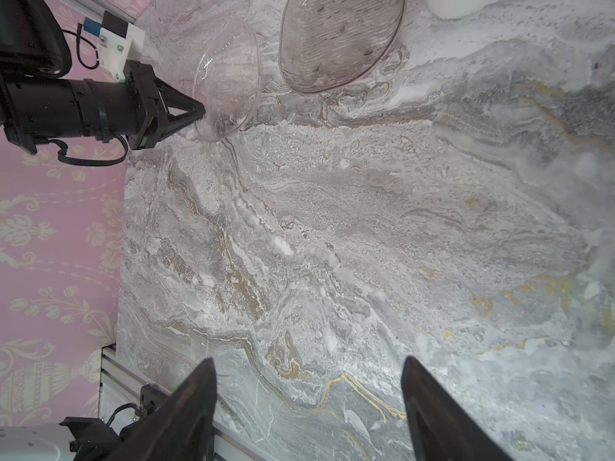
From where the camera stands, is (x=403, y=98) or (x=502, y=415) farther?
(x=403, y=98)

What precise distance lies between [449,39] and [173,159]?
0.44 m

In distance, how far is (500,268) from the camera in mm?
193

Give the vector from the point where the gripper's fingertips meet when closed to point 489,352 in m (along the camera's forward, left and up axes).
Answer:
(0.100, -0.136, -0.037)

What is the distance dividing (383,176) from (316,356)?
7.36 inches

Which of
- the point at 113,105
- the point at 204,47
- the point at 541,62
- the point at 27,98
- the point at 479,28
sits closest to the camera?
the point at 541,62

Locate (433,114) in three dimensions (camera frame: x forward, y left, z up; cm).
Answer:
(22.2, -10.9, 9.4)

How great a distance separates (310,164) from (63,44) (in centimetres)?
28.1

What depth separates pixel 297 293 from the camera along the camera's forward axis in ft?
0.97

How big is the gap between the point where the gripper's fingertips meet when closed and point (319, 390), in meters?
0.21

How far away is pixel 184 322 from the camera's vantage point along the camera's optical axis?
419 mm

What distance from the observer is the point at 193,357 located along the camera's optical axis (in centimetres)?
40.1

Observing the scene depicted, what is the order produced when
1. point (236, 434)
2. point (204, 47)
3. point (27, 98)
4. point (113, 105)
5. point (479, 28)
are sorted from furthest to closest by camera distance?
point (204, 47) > point (236, 434) > point (113, 105) > point (27, 98) > point (479, 28)

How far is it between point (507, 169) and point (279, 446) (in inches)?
13.63

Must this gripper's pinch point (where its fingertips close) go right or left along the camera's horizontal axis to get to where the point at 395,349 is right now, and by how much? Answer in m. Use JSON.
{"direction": "right", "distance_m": 0.079}

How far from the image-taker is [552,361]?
17.6cm

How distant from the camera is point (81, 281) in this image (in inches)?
22.39

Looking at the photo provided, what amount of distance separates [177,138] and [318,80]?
11.59 inches

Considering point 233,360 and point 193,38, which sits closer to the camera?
point 233,360

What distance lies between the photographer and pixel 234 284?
35.6 centimetres

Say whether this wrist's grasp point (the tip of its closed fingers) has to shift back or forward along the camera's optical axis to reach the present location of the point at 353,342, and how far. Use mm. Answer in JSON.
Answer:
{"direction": "forward", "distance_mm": 160}

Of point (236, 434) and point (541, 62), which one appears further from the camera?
point (236, 434)

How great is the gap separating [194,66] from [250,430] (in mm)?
524

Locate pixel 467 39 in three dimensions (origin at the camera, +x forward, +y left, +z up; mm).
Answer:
(210, -132, 147)

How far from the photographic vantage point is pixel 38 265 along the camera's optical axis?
0.51 m

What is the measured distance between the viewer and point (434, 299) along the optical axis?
217 mm

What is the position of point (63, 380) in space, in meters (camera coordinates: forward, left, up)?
(0.546, 0.510, -0.292)
